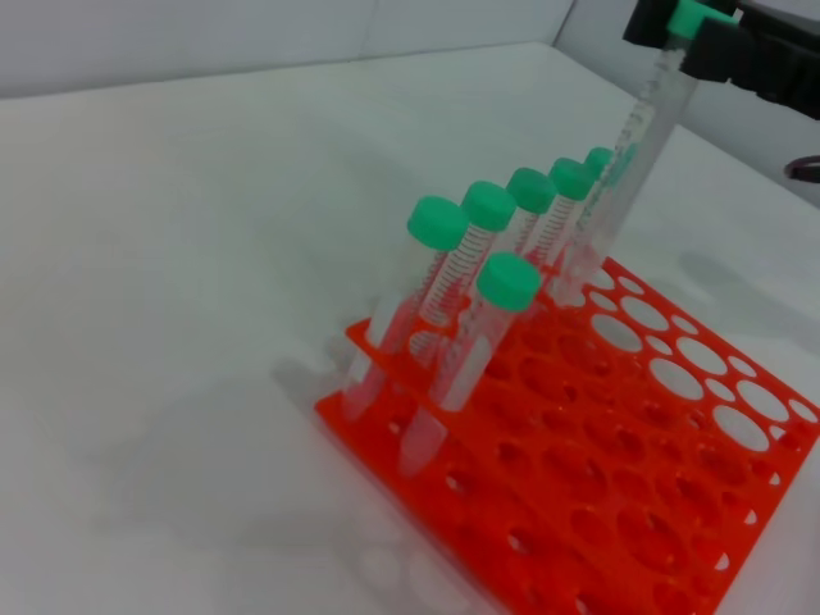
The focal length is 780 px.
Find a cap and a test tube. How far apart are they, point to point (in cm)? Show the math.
Cap: pixel (508, 278), depth ≈ 26.8 cm
Test tube: pixel (437, 224), depth ≈ 27.8 cm
Difference across the image ≈ 3.1 cm
Depth difference = 27.8 - 26.8 = 1.0 cm
Straight-line distance = √(difference across the image² + depth difference²) = √(3.1² + 1.0²) = 3.3 cm
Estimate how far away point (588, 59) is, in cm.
96.5
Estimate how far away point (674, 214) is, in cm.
69.0
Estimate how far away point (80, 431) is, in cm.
29.5
